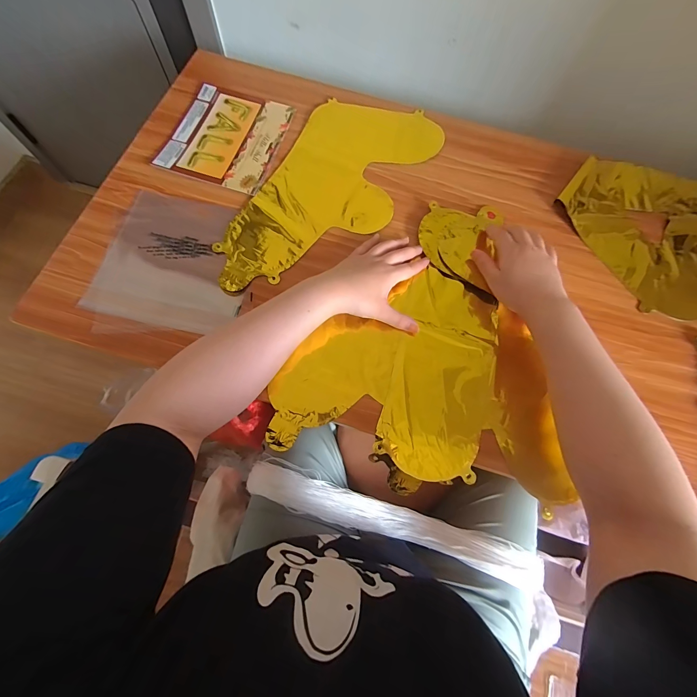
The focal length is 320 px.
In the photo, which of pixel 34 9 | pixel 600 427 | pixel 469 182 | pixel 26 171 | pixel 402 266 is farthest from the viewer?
pixel 26 171

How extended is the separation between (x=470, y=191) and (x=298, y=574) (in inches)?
22.22

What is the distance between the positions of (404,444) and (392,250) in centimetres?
25.7

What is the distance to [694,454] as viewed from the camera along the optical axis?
389mm

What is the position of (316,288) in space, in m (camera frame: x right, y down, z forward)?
(-0.038, -0.072, 0.377)

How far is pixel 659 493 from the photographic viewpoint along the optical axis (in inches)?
10.61

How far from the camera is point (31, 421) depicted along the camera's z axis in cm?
134.7

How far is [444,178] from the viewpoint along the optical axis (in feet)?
1.69

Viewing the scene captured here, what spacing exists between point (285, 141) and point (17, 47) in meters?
1.23

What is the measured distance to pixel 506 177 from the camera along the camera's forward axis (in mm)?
520

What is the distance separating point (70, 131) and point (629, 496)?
189.8cm

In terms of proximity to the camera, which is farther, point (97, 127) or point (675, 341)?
point (97, 127)

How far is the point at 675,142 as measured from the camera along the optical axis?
2.075 ft

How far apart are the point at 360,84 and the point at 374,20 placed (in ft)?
0.35

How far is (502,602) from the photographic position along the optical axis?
0.49 m

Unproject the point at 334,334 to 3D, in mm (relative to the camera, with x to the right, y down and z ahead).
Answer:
(-20, -19, 435)

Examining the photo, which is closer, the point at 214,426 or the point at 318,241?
the point at 214,426

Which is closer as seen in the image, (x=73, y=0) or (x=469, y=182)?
(x=469, y=182)

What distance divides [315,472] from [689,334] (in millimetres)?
600

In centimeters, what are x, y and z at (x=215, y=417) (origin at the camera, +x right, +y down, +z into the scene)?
(-14.3, 7.4, 34.1)

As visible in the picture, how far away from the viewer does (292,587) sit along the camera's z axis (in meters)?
0.27

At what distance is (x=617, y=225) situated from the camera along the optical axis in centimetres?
48.0

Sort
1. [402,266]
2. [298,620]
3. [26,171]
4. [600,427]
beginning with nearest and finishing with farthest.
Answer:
1. [298,620]
2. [600,427]
3. [402,266]
4. [26,171]
